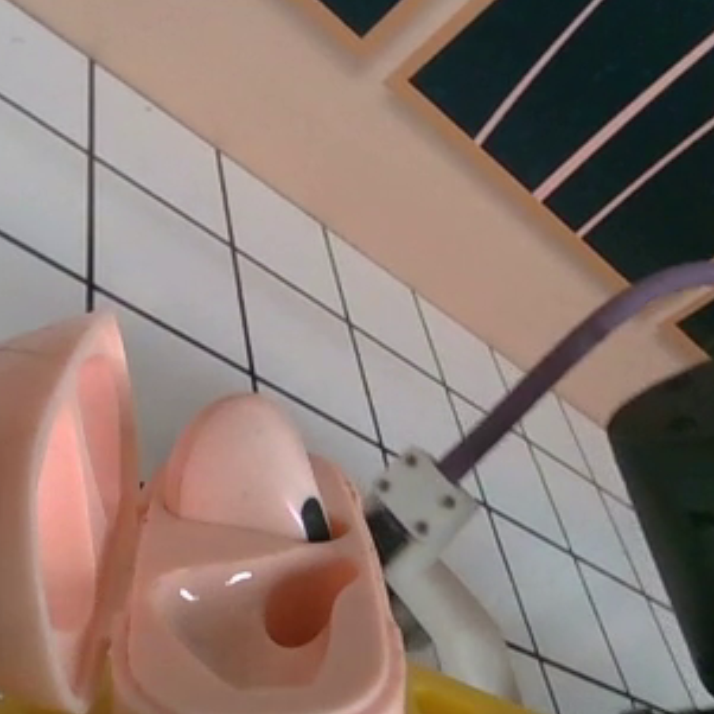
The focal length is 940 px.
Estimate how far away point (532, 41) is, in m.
0.573
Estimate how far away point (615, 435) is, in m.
0.191
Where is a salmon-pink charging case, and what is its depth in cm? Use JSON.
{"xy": [245, 639], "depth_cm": 7.3}
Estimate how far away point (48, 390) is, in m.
0.069
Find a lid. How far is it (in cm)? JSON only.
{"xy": [3, 473], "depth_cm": 6.3}
